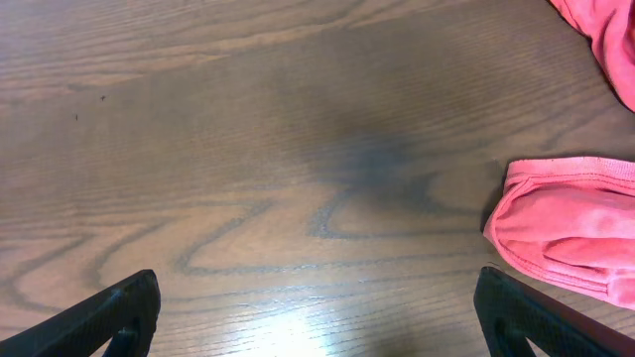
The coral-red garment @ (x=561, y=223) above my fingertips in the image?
Yes
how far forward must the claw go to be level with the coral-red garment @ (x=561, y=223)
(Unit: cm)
14.3 centimeters
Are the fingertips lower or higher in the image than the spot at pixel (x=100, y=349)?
Higher
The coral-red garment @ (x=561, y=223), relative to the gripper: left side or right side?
Right
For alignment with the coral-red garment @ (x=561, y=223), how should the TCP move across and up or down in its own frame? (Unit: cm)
19.3 centimeters to the right / 6.7 centimeters down
